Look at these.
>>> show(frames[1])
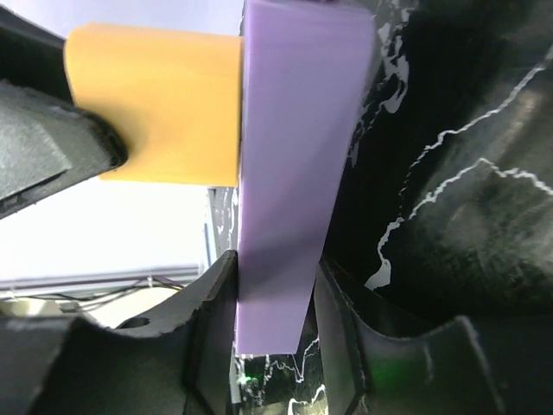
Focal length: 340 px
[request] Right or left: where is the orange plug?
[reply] Left.
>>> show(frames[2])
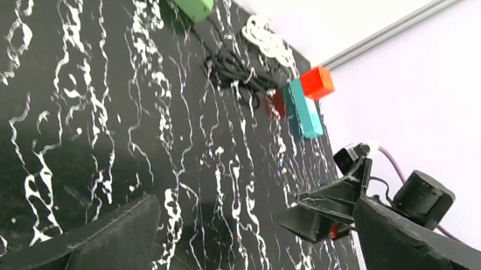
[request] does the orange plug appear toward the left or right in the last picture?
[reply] Right.
